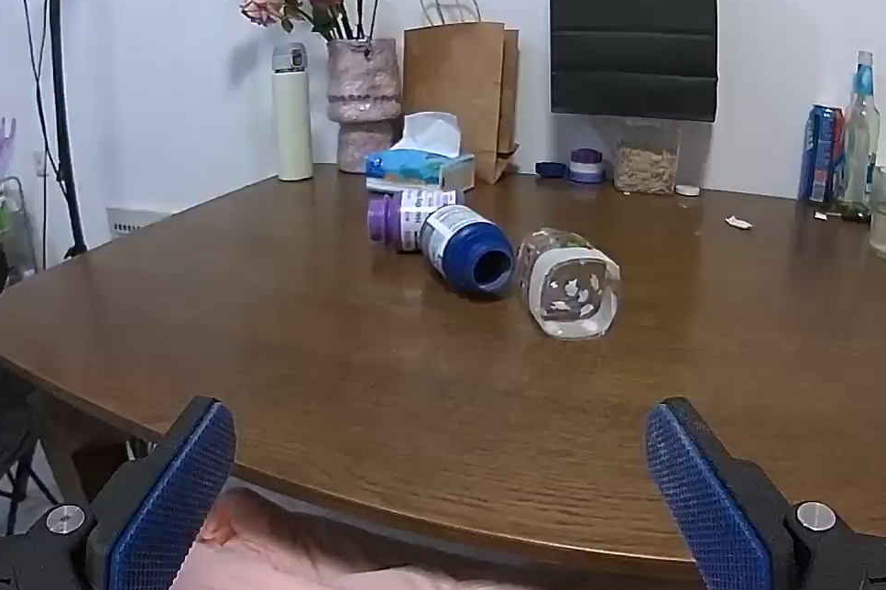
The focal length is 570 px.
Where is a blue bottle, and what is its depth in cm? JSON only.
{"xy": [466, 246], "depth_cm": 46.5}
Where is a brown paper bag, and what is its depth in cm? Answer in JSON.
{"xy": [461, 69], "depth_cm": 90.4}
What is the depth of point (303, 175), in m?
0.953
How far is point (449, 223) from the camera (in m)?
0.494
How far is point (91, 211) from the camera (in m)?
1.472
